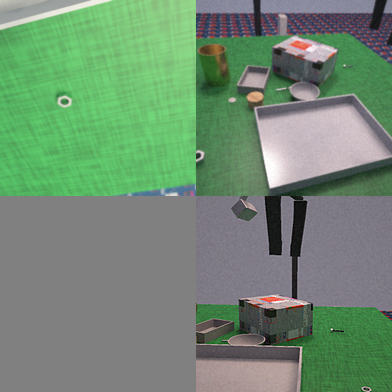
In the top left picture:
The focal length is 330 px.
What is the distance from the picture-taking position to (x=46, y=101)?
40.2 centimetres

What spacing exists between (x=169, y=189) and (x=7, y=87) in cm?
182.0

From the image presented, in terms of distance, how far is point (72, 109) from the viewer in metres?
0.410

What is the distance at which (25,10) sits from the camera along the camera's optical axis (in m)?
0.313

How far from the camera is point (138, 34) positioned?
348mm

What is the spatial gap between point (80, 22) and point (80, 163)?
218 millimetres

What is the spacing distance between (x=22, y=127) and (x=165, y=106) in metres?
0.187

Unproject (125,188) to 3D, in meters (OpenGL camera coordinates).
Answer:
(0.043, -0.139, -0.507)

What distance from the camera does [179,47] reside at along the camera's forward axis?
35.9 centimetres

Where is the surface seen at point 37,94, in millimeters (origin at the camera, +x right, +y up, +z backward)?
(-74, 5, -394)

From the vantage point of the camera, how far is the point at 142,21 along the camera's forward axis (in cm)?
34.0

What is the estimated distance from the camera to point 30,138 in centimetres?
44.0

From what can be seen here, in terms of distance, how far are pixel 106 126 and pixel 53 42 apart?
0.446ft

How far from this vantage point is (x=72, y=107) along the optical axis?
0.408 metres

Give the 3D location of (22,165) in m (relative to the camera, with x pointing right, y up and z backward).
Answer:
(-0.111, -0.100, -0.474)

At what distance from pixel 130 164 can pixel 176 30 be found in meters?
0.213

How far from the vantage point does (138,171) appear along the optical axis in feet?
1.585
